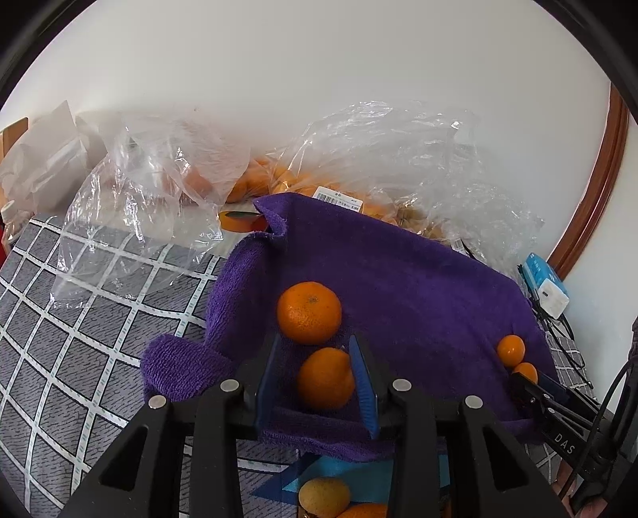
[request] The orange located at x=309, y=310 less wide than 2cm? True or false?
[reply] false
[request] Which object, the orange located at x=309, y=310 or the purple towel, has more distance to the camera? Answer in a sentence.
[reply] Of the orange located at x=309, y=310 and the purple towel, the more distant from the viewpoint is the purple towel.
